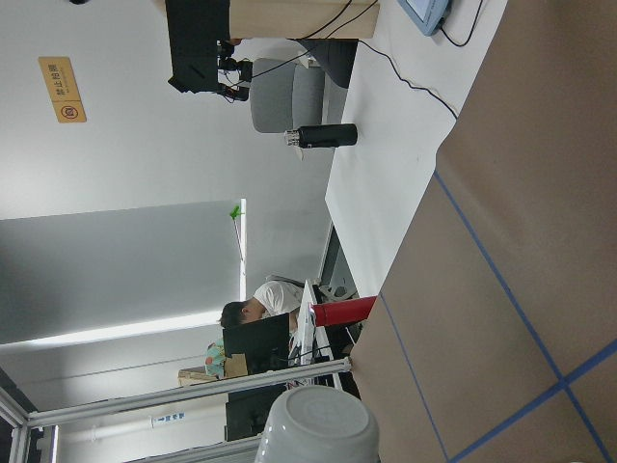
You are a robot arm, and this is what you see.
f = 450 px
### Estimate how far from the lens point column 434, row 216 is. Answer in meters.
That's 0.82 m.

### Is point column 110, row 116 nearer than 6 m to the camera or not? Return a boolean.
True

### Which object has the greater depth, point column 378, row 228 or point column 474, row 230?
Point column 378, row 228, it's more distant.

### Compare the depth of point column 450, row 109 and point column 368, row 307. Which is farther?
It's point column 368, row 307.

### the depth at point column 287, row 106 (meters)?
It's roughly 2.63 m from the lens.

